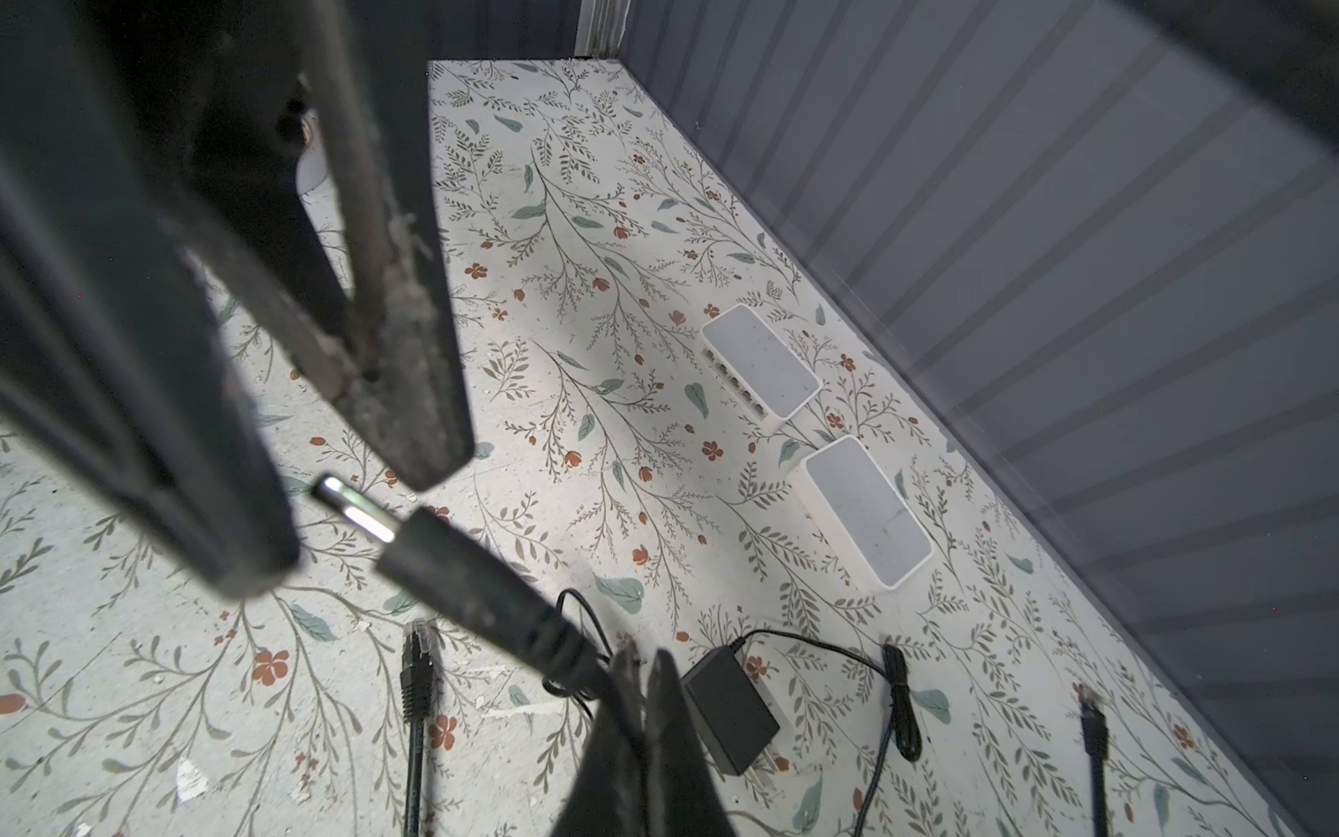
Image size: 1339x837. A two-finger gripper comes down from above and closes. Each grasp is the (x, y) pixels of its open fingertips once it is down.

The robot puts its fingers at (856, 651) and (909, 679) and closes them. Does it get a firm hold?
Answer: Yes

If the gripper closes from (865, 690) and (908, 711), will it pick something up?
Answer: Yes

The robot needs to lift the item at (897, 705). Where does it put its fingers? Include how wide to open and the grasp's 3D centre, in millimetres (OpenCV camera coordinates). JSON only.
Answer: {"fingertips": [[875, 774], [884, 631]], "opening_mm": 81, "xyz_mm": [152, 175, 304]}

